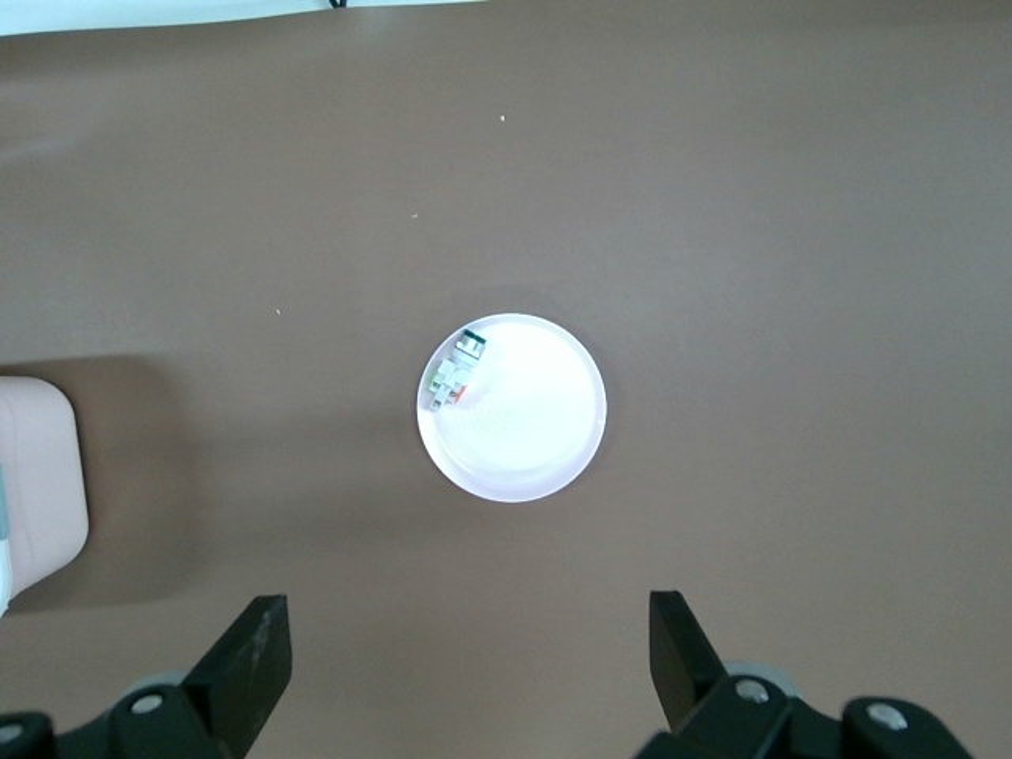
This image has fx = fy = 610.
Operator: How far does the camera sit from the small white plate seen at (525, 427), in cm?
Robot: 61.2 cm
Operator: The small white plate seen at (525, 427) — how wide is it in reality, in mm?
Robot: 184 mm
